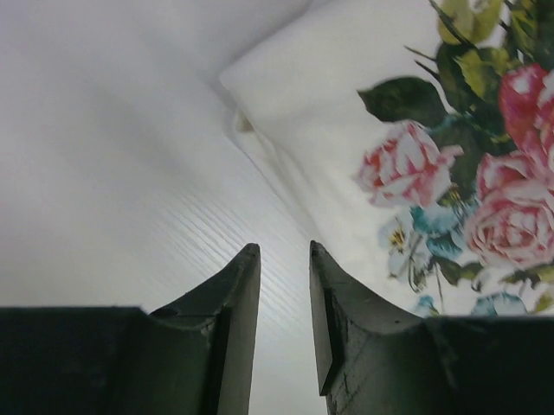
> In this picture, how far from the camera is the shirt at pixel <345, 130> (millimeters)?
199 millimeters
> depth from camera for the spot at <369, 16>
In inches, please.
7.2 inches
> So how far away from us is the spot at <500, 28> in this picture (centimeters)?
17.3 centimeters
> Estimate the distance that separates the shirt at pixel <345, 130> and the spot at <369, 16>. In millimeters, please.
61 millimeters
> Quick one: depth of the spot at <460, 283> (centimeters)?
21.5 centimeters
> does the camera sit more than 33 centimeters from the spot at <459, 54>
No
